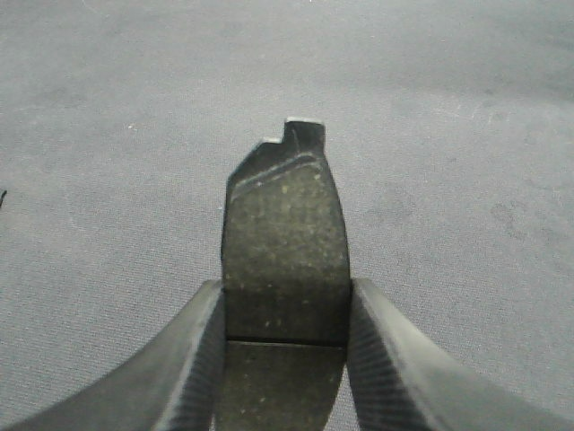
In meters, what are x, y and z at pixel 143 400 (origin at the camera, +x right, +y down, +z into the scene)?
(-0.021, 0.029, 0.065)

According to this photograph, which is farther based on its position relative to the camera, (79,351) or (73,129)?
(73,129)

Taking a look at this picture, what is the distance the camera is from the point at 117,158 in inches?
19.53

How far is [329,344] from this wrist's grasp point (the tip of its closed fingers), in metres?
0.015

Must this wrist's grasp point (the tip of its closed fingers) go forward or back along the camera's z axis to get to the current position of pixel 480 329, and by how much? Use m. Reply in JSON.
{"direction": "forward", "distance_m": 0.228}

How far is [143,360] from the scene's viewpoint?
3.08 inches

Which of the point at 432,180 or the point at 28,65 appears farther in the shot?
the point at 28,65

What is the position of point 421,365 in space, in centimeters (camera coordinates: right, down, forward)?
(2.3, 2.8, 7.6)

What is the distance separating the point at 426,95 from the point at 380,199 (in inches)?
8.08

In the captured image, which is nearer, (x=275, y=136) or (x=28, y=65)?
(x=275, y=136)

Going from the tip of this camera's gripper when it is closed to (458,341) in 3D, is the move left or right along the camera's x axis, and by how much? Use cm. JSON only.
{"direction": "right", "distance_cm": 13.1}

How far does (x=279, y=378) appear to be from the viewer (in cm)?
12.6

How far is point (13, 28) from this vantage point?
72.5 centimetres

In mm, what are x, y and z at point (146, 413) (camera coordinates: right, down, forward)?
(-19, 29, 61)

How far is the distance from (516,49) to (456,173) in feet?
1.005

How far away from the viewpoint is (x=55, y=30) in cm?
71.5

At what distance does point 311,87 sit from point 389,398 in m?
0.542

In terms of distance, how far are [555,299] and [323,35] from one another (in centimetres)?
50.0

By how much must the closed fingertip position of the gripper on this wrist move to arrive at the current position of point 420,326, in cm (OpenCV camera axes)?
(10.5, 6.9, 23.2)

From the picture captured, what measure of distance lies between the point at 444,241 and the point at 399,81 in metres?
0.276

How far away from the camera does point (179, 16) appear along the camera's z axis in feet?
2.441

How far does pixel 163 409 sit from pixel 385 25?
2.430ft

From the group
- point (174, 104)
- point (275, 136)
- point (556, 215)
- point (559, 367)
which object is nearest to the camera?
point (559, 367)

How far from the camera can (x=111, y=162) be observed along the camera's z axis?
1.612 ft

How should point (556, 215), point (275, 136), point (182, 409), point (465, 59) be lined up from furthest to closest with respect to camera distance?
point (465, 59)
point (275, 136)
point (556, 215)
point (182, 409)

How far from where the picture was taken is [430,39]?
0.677 metres

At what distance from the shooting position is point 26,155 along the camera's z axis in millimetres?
501
